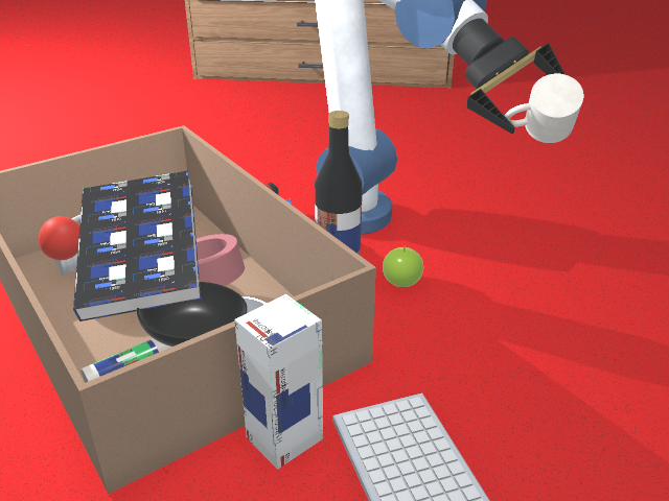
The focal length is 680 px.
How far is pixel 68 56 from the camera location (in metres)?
2.245

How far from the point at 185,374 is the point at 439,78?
1.419 meters

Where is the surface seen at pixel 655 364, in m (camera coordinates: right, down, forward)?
(0.470, 0.167, 1.000)

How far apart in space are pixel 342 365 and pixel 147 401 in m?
0.293

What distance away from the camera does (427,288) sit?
115.6 centimetres

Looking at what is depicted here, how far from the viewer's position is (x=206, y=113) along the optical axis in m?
1.824

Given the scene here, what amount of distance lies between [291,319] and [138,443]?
9.32 inches

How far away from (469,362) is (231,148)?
87.6 cm

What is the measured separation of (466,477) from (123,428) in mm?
406

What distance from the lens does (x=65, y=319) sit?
1.078 m

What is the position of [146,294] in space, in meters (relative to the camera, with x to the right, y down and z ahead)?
(-0.248, 0.059, 0.891)

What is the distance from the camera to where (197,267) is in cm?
95.0

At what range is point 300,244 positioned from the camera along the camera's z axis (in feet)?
3.449

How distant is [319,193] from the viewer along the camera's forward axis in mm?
1067

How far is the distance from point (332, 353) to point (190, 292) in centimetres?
21.1

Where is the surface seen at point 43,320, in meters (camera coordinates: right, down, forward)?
(-0.351, 0.085, 0.812)

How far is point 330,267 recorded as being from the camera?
39.15 inches

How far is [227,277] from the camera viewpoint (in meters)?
1.047
